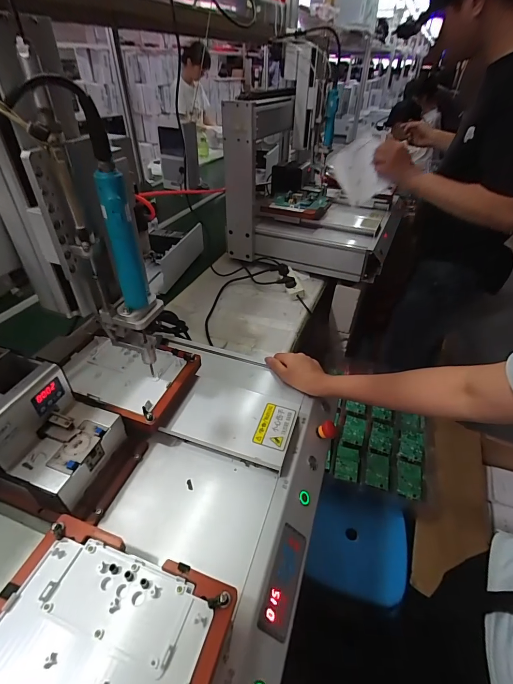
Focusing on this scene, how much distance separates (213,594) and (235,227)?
1.071 m

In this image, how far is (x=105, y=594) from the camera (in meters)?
0.337

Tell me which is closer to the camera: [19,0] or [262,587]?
[262,587]

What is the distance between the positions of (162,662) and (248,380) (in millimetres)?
408

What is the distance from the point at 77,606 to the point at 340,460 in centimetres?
75.1

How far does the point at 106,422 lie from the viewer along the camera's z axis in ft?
1.561

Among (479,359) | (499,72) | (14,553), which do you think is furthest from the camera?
(479,359)

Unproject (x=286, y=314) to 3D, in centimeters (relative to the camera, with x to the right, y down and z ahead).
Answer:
(9.6, -8.7, 107.5)

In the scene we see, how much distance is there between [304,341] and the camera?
1354mm

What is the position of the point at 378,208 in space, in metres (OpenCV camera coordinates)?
(0.480, -0.525, 1.326)

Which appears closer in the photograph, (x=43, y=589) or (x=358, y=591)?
(x=43, y=589)

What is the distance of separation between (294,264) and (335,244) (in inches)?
6.49

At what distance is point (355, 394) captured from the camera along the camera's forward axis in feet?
1.874

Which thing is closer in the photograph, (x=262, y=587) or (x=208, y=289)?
(x=262, y=587)

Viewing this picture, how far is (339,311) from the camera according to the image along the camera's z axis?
1276 millimetres

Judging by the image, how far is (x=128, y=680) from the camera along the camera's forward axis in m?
0.289

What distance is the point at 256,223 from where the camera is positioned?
1316 millimetres

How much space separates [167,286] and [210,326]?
0.305m

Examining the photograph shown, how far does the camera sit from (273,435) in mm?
524

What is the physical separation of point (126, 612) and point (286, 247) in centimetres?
108.0

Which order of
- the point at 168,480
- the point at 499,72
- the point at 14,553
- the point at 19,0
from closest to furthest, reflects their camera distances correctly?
the point at 14,553, the point at 168,480, the point at 499,72, the point at 19,0

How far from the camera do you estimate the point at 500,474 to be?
1151 mm

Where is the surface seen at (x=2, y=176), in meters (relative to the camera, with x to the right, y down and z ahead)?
(-0.263, -0.172, 0.350)
